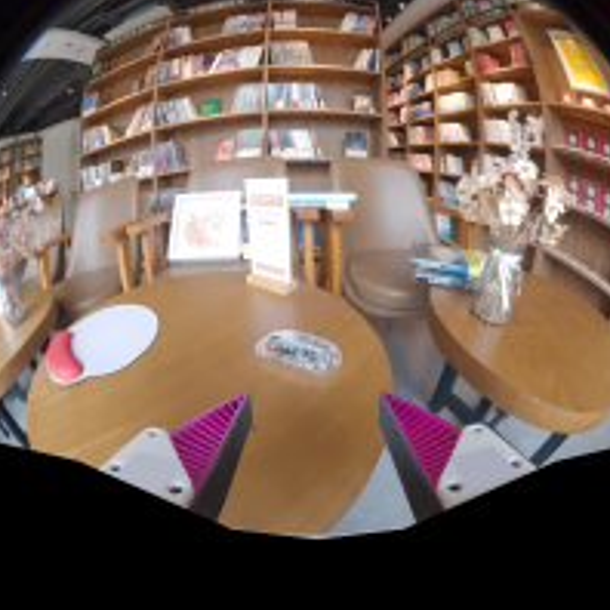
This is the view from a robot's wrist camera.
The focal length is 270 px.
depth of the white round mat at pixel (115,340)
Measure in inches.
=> Close to 15 inches.
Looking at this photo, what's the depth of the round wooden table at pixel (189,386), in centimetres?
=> Roughly 31 centimetres.
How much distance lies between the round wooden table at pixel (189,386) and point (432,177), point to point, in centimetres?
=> Roughly 346 centimetres in a straight line.
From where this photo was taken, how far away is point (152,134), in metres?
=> 1.48 metres from the camera.
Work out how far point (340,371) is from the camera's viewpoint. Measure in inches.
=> 13 inches.
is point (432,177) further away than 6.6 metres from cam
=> no
